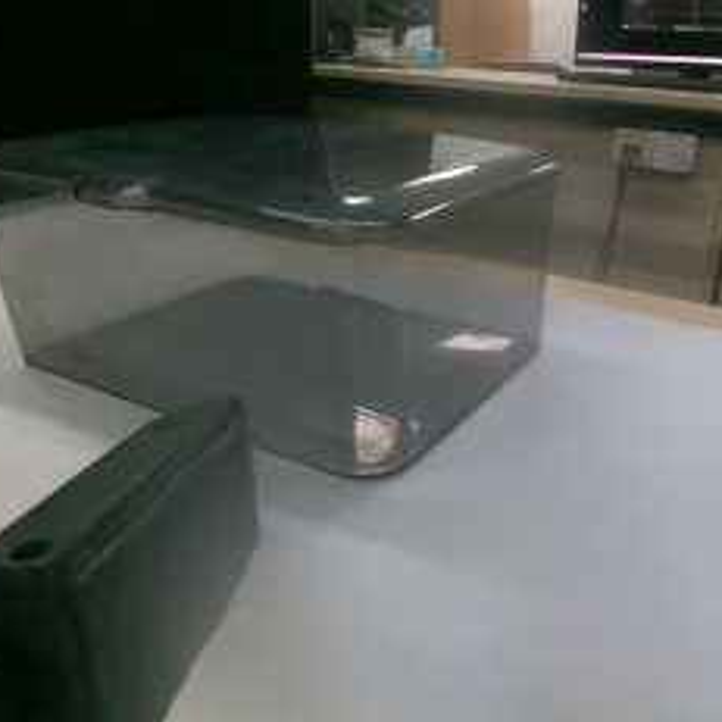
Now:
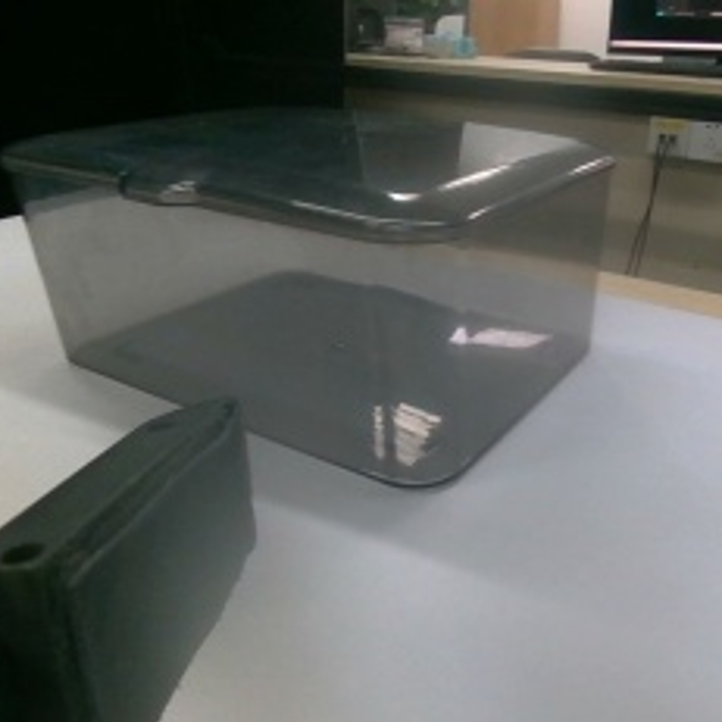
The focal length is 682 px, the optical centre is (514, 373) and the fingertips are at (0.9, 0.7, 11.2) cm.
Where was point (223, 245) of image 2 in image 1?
[178, 248]
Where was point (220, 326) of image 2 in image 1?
[176, 327]
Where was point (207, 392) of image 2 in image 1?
[169, 392]
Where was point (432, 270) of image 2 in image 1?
[377, 271]
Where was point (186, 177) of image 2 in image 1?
[139, 181]
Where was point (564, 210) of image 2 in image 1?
[512, 216]
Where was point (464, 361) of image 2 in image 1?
[409, 358]
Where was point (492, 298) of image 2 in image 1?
[436, 298]
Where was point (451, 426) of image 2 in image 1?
[399, 421]
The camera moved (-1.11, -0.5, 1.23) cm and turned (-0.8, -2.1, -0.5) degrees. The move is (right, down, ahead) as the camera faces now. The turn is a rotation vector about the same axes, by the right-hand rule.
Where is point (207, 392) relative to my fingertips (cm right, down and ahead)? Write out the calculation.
Same point in image 1: (169, 392)
Lens distortion: small, but the parallax is too slight for a reliable depth
Depth by eye ≈ 28.3 cm
Right of the camera = (x - centre x) · depth / focal length = (207 - 514) · 28.3 / 682 = -12.7 cm
Down from the camera = (y - centre y) · depth / focal length = (392 - 373) · 28.3 / 682 = 0.8 cm
Offset = (right, down, depth) - fingertips = (-12.7, 0.8, 28.3) - (0.9, 0.7, 11.2) = (-13.6, 0.1, 17.1) cm
Is that point where the fingertips would close? no
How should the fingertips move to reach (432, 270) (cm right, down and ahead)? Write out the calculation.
Same point in image 1: (377, 271)
Lens distortion: small
Corrected for the turn = (377, 271) rotated by (0.8, 2.1, 0.5) degrees = (403, 261)
Disparity in x = 403 - 432 = -29 px
Pixels from centre = 403 - 514 = -111 px
Depth = (focal length · move right - pixels from centre · move ahead) / disparity = (682 · (-1.11) - (-111) · 1.23) / (-29) = (-757.02 - (-136.53)) / (-29) = -620.49 / (-29) = 21.4 cm
Right of the camera = (x - centre x) · depth / focal length = (432 - 514) · 21.4 / 682 = -2.6 cm
Down from the camera = (y - centre y) · depth / focal length = (270 - 373) · 21.4 / 682 = -3.2 cm
Offset = (right, down, depth) - fingertips = (-2.6, -3.2, 21.4) - (0.9, 0.7, 11.2) = (-3.5, -3.9, 10.2) cm
Is that point where the fingertips would close? no
